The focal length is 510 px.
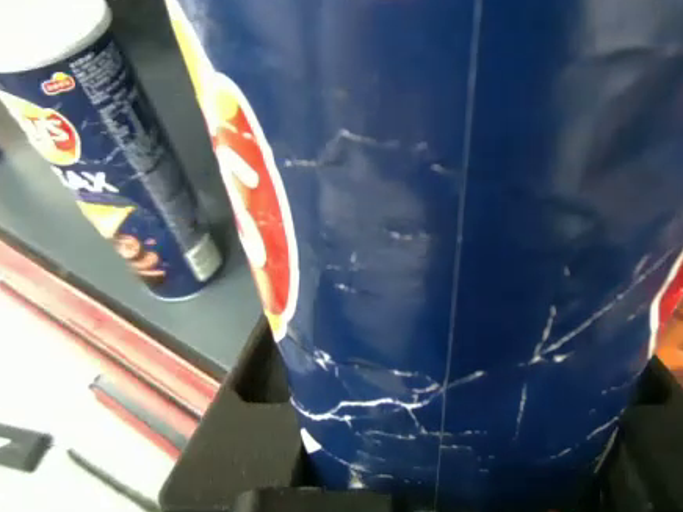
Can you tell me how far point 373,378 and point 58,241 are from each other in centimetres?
48.3

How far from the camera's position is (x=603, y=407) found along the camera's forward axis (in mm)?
67

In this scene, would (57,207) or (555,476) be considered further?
(57,207)

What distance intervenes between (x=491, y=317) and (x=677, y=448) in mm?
45

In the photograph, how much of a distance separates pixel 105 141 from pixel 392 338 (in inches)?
10.94

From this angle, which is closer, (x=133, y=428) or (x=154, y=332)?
(x=154, y=332)

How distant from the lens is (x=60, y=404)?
5.225ft

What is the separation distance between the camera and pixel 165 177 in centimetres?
33.3

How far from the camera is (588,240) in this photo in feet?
0.163

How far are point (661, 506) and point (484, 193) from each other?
5.4 centimetres

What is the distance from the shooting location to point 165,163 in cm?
33.0

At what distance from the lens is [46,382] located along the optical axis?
163.6 centimetres

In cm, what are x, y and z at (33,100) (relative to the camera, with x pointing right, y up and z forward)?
(-14.8, 7.5, 26.9)

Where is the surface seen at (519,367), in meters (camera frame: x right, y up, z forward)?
(0.021, -0.013, 0.059)

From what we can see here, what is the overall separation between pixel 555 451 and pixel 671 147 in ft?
0.148

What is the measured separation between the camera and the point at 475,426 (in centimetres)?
6.5

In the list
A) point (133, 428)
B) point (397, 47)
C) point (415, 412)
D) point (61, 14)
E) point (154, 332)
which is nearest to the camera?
point (397, 47)

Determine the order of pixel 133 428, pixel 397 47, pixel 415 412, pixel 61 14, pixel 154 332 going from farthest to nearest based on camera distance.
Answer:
pixel 133 428
pixel 154 332
pixel 61 14
pixel 415 412
pixel 397 47

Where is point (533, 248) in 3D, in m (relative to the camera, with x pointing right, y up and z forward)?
(0.019, 0.001, 0.050)

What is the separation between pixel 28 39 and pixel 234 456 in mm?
268

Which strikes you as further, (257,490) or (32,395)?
(32,395)

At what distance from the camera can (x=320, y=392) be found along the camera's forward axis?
7.0 centimetres

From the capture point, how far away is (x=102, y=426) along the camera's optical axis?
153.9cm
